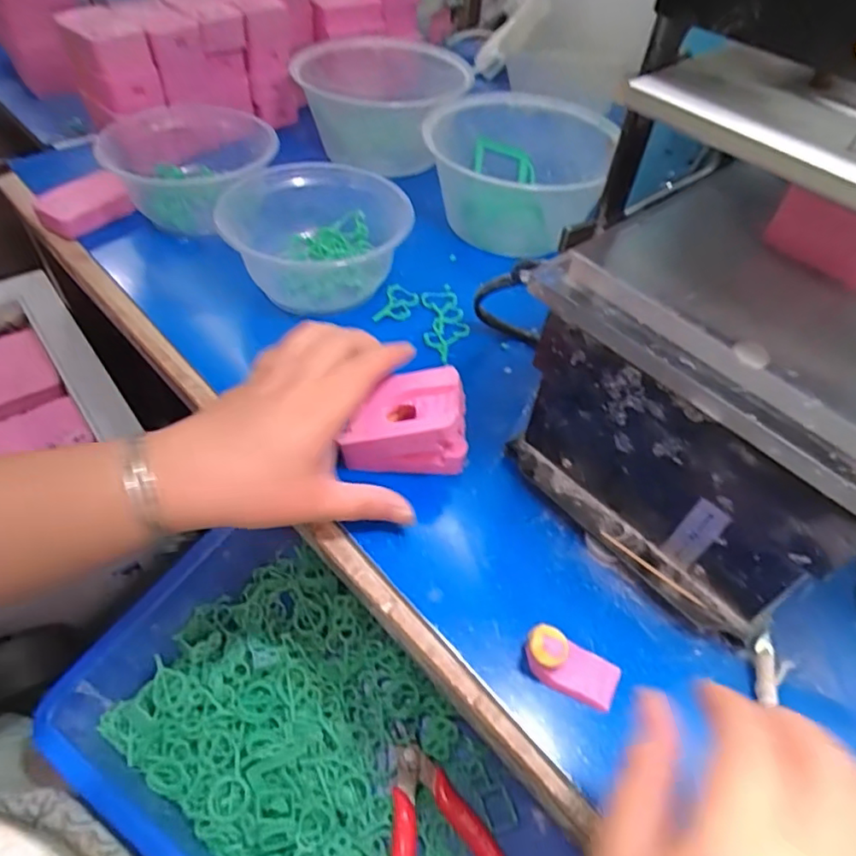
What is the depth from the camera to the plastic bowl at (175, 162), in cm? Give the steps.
Edges: (93, 149), (279, 149)
Real span across the view ≈ 15.7 cm
Apparent span = 279 - 93 = 186 px
Focal length ≈ 600 px
Depth = focal length × real span / apparent span = 600 × 15.7 / 186 = 50.6 cm
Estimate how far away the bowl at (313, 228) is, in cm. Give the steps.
Edges: (213, 219), (414, 219)
Real span across the view ≈ 15.2 cm
Apparent span = 414 - 213 = 201 px
Depth = focal length × real span / apparent span = 600 × 15.2 / 201 = 45.4 cm
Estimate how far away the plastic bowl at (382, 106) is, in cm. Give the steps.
Edges: (291, 74), (474, 74)
Real span across the view ≈ 18.1 cm
Apparent span = 474 - 291 = 183 px
Depth = focal length × real span / apparent span = 600 × 18.1 / 183 = 59.3 cm
